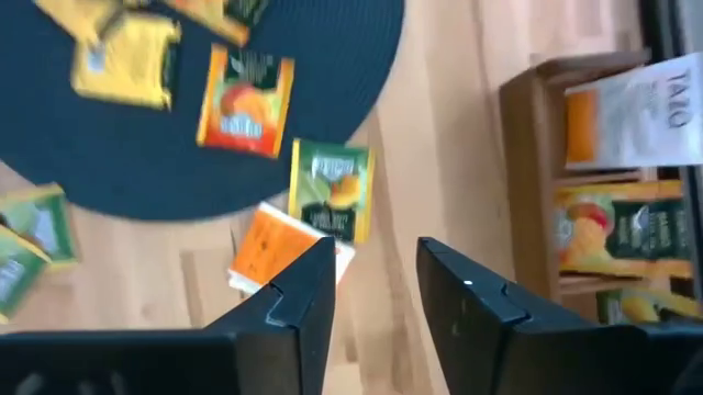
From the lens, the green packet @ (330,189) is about 28.3 cm away.
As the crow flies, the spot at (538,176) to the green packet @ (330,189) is 15.3 cm.
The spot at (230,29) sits 28.2 cm from the camera.
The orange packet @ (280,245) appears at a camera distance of 27.7 cm.
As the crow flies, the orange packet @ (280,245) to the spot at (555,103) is 24.7 cm.
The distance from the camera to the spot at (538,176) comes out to 25.3 cm.
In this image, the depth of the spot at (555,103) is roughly 28.6 cm.
